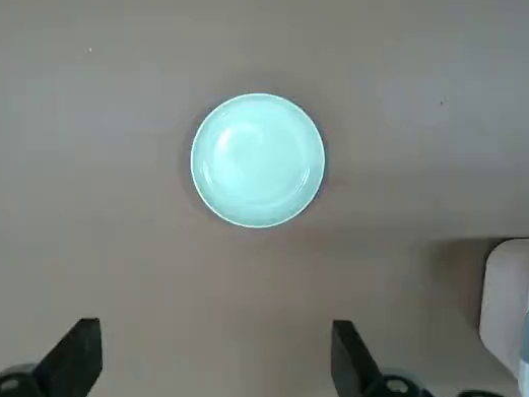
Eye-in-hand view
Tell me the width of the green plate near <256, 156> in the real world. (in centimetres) 19.9
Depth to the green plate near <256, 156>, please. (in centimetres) 60.1
